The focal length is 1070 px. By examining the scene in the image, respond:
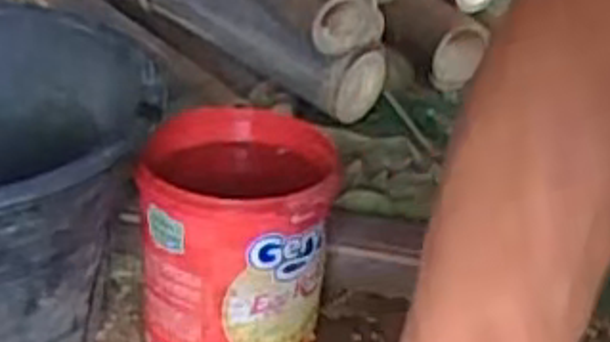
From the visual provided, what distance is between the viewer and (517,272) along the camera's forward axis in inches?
13.74

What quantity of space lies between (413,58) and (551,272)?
30.55 inches

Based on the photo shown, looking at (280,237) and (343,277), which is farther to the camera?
(343,277)

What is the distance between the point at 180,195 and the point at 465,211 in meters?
0.340

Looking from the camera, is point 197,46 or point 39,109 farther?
point 197,46

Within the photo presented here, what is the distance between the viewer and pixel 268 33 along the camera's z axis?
100.4 centimetres

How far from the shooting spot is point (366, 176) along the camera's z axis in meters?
0.962

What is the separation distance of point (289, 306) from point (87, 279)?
14.1cm

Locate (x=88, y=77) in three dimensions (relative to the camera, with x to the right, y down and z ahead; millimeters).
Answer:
(-164, -71, 805)

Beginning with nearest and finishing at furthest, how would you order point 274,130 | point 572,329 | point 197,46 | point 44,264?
1. point 572,329
2. point 44,264
3. point 274,130
4. point 197,46

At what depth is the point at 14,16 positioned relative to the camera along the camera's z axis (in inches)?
31.34

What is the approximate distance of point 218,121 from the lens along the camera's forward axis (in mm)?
793

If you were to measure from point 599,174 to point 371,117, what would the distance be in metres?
0.697

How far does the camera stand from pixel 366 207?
918mm

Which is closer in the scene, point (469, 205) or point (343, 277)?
point (469, 205)

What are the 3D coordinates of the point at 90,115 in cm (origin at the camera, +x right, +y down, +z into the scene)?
(-16.5, -4.3, 81.3)

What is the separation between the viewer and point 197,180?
827mm

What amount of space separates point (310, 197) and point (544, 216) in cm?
35.3

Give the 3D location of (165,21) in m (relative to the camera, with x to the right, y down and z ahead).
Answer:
(-0.146, -0.156, 1.106)

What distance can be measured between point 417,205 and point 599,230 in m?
0.583

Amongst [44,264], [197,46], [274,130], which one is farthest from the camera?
[197,46]

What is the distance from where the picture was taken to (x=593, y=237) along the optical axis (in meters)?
0.361

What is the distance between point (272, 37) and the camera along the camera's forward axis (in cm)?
100.2
